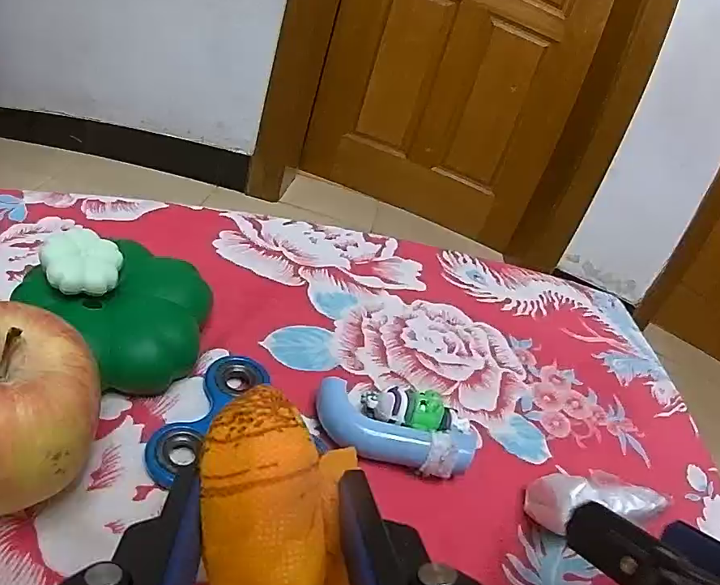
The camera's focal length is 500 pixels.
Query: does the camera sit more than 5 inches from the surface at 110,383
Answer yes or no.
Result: yes
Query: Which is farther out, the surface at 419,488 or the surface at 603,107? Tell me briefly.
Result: Looks like the surface at 603,107.
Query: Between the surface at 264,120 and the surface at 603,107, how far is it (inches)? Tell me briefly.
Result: About 38.2 inches apart.
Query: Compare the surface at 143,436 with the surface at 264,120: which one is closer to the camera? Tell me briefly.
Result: It's the surface at 143,436.
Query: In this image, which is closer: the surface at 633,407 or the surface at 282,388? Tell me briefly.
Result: Looks like the surface at 282,388.
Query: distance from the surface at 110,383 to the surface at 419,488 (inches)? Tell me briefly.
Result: Straight line: 5.4 inches.
